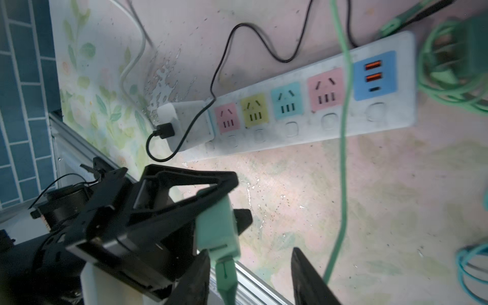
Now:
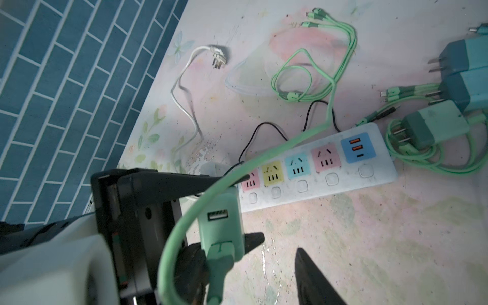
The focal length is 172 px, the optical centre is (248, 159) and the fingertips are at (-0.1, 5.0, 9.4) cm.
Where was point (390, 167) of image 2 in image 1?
[409, 108]
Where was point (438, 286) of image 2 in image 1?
[410, 220]
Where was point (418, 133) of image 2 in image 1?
[473, 55]
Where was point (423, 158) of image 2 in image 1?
[459, 92]
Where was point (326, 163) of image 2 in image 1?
[326, 99]
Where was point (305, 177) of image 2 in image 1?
[297, 117]
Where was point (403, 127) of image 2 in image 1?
[454, 41]
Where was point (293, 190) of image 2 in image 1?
[280, 134]
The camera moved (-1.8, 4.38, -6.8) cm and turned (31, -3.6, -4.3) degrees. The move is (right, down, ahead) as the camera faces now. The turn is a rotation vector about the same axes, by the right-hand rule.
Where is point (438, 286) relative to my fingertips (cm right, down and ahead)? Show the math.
Match in image 1: (410, 220)
Lens distortion: small
Without the rotation = (410, 220) rotated by (-31, 3.6, 4.3) degrees = (520, 409)
Disparity in y = 409 − 286 = 123 px
Pixels from centre = 409 − 159 = 250 px
Depth = (focal length × move down − pixels from centre × move ahead) ÷ disparity = (172 × 4.38 − 250 × (-6.8)) ÷ 123 = (753.36 − (-1700)) ÷ 123 = 2453.36 ÷ 123 = 19.9 cm
Right of the camera ≈ 22.3 cm
Down from the camera ≈ 13.8 cm
From the fingertips = (right, down, depth) − fingertips = (22.3, 13.8, 19.9) − (-0.1, 5.0, 9.4) = (22.4, 8.8, 10.5) cm
Between the fingers? no
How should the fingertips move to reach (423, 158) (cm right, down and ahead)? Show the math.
Match in image 1: (459, 92)
Lens distortion: small
Without the rotation = (459, 92) rotated by (-31, 3.6, 4.3) degrees = (481, 204)
Disparity in x = 481 − 423 = 58 px
Pixels from centre = 481 − 248 = 233 px
Depth = (focal length × move right − pixels from centre × move ahead) ÷ disparity = (172 × (-1.8) − 233 × (-6.8)) ÷ 58 = (-309.6 − (-1584.4)) ÷ 58 = 1274.8 ÷ 58 = 22.0 cm
Right of the camera ≈ 22.4 cm
Down from the camera ≈ -0.3 cm
From the fingertips = (right, down, depth) − fingertips = (22.4, -0.3, 22.0) − (-0.1, 5.0, 9.4) = (22.5, -5.3, 12.6) cm
Between the fingers? no
